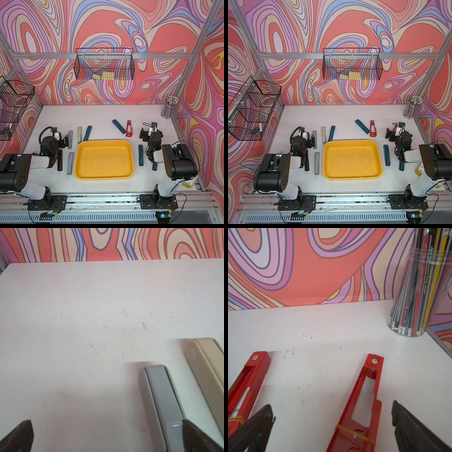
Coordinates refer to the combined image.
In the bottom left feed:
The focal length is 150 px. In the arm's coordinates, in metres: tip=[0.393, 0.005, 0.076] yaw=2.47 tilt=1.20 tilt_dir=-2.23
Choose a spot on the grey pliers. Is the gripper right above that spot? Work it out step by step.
Grey pliers: pixel (161, 398)
Where the gripper would land: (105, 450)
Offset right in the image ≈ 0.053 m
Offset up in the image ≈ 0.035 m
Image right, in the arm's axes = (cos(yaw), sin(yaw)) = (cos(2.47), sin(2.47)) = (-0.783, 0.622)
Image up, in the arm's axes = (-sin(yaw), cos(yaw)) = (-0.622, -0.783)
Move = offset right × image right + offset up × image up = 0.053 × (-0.783, 0.622) + 0.035 × (-0.622, -0.783) = (-0.063, 0.006) m
Goal = tip + move = (0.393, 0.005) + (-0.063, 0.006) = (0.330, 0.011) m
Distance to move = √((-0.063)² + 0.006²) = 0.063 m
Lined up (within 0.02 m)? 0.063 ≥ 0.02, so no
